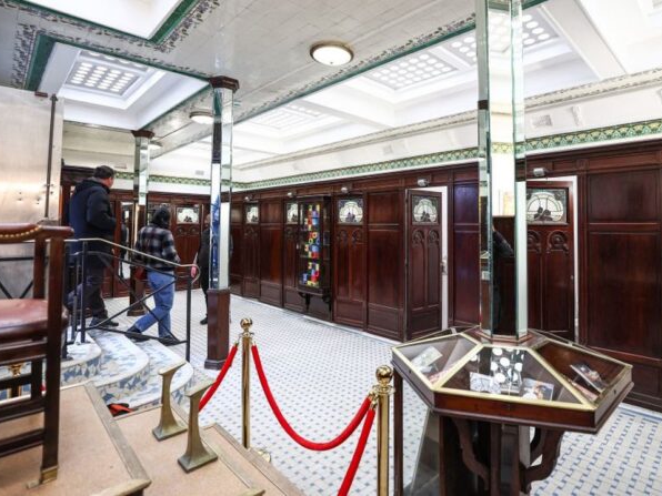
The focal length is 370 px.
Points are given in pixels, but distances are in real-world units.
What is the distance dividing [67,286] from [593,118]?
18.7 ft

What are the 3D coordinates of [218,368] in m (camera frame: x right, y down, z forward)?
(-1.19, 1.31, 4.21)

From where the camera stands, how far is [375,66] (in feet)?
11.8

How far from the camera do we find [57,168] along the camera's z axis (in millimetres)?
3352

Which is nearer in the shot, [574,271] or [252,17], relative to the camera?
[252,17]

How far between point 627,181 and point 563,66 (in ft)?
4.30

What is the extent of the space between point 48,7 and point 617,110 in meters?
4.89

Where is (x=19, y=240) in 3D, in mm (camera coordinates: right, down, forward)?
(-1041, -26, 1397)

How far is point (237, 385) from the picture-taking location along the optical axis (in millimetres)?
3930

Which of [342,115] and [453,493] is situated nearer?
[453,493]

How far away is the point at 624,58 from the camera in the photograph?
9.23 ft

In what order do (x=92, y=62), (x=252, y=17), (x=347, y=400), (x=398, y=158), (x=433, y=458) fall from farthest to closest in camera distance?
1. (x=398, y=158)
2. (x=92, y=62)
3. (x=347, y=400)
4. (x=252, y=17)
5. (x=433, y=458)

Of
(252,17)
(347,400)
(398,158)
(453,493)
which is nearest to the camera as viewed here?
(453,493)

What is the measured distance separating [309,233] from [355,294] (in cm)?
159

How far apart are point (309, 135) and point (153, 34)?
371 centimetres

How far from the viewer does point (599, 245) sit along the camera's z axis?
3.58m

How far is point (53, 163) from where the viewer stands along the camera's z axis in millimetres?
3302

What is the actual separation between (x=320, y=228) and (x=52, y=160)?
4098mm

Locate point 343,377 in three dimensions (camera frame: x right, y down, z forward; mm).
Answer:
(163, 1425, 4092)

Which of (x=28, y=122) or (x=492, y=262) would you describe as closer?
(x=492, y=262)

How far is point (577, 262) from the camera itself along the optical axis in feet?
12.9

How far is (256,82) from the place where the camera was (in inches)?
166

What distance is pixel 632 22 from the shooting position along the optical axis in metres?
2.68
